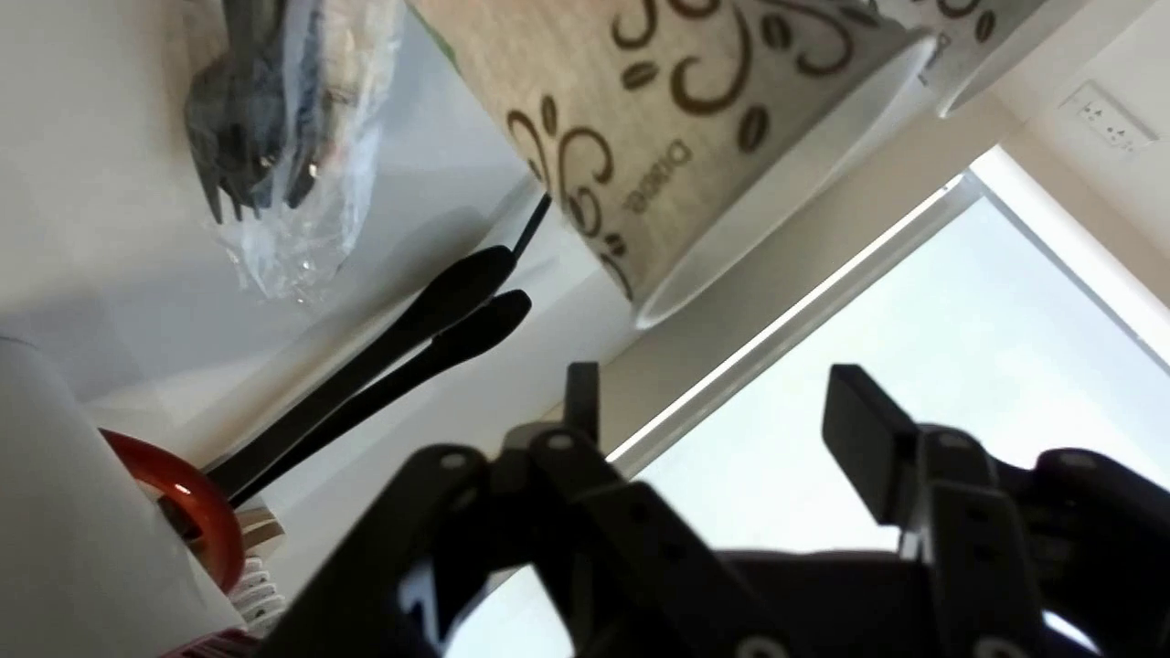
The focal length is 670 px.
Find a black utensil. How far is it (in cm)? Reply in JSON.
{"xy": [489, 325], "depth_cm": 41.7}
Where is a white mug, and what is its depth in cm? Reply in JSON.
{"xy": [111, 595], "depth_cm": 16.3}
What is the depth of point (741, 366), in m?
1.065
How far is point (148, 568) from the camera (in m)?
0.175
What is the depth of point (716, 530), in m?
1.066
